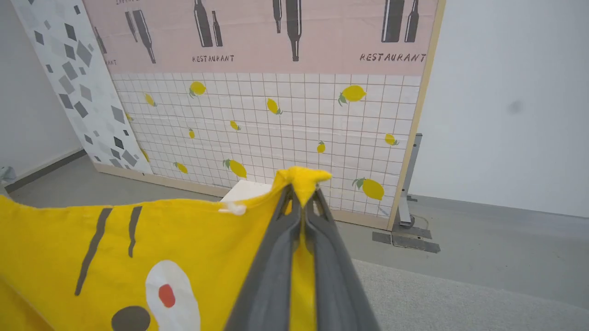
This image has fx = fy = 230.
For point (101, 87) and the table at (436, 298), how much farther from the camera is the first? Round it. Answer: about 68 centimetres
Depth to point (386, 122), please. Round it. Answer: about 72 centimetres
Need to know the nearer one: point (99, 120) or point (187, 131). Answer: point (187, 131)
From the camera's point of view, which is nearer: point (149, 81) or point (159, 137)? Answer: point (149, 81)
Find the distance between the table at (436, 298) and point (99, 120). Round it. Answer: about 157 centimetres
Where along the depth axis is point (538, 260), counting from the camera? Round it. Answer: about 80 centimetres
